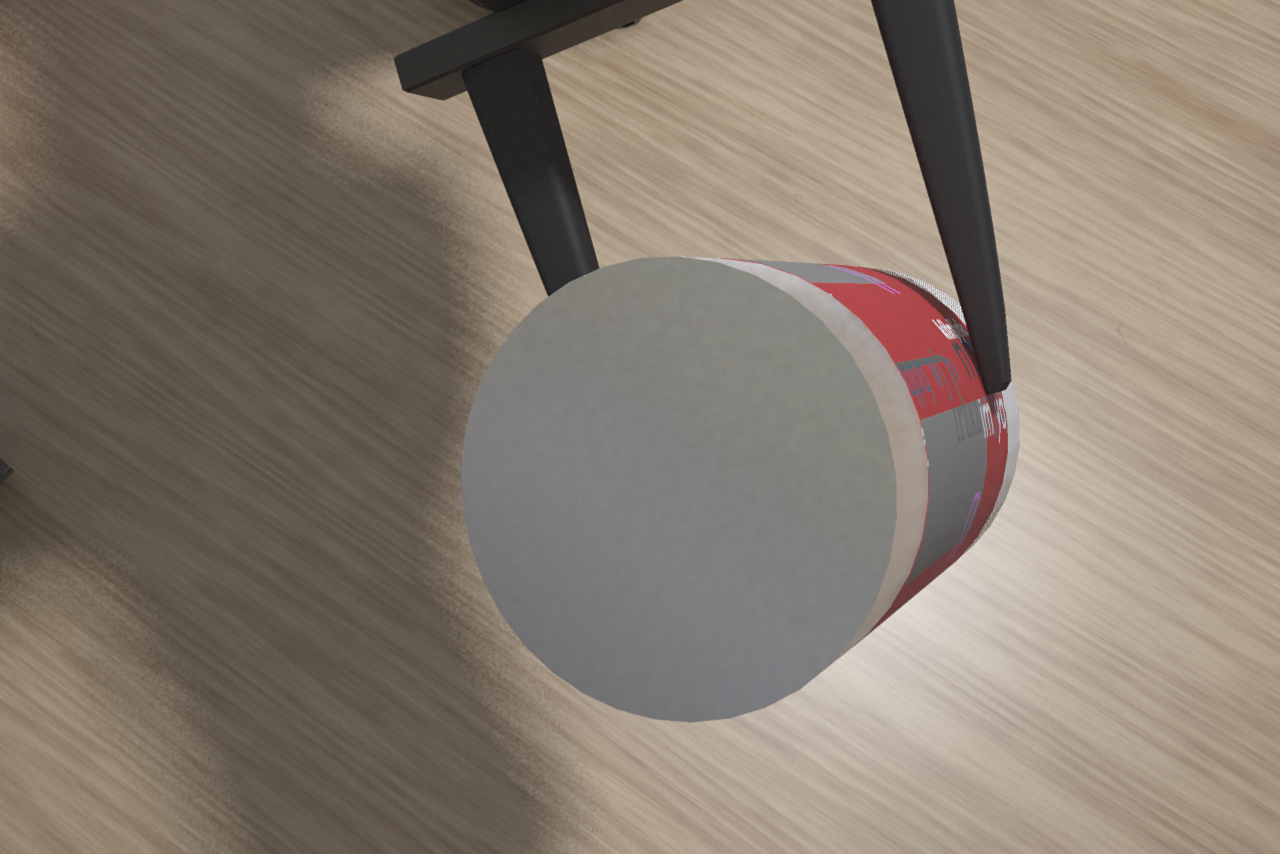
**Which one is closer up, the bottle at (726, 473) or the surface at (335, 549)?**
bottle at (726, 473)

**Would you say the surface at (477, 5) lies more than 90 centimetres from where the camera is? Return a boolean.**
False

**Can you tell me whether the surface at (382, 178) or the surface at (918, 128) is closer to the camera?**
surface at (918, 128)

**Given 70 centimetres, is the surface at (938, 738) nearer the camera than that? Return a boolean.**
True

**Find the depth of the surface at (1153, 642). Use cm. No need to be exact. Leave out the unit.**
44

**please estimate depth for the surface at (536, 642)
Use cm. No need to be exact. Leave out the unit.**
17

